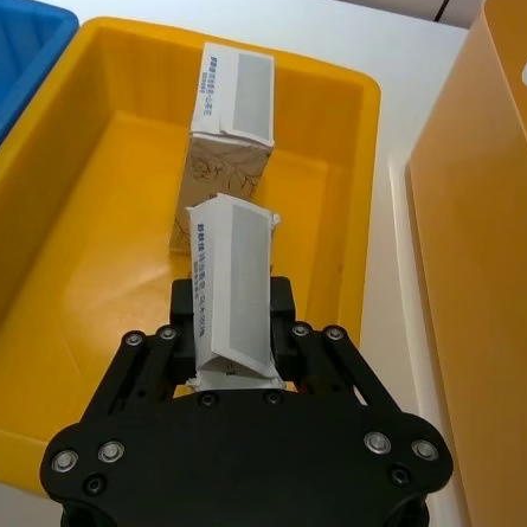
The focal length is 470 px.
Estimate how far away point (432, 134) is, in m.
0.280
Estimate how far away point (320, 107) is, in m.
0.272
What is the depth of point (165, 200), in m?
0.289
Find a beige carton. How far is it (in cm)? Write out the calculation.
Position in the image: (233, 276)
Endpoints: (192, 293), (270, 290)
Size in pixels = √((270 - 192)² + (293 - 290)²) = 78 px
Real size ≈ 2.6 cm
Depth = focal length · real size / size in pixels = 470 · 2.6 / 78 = 15.7 cm
